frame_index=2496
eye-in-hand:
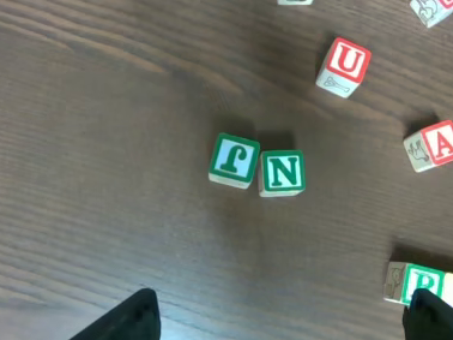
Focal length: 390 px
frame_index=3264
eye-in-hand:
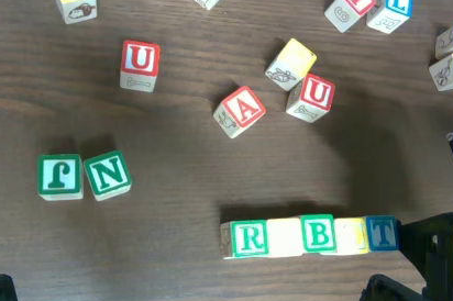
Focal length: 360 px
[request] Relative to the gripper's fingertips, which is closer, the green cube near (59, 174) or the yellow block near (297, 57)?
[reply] the green cube
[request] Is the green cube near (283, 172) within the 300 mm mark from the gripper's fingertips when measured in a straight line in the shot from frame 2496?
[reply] yes
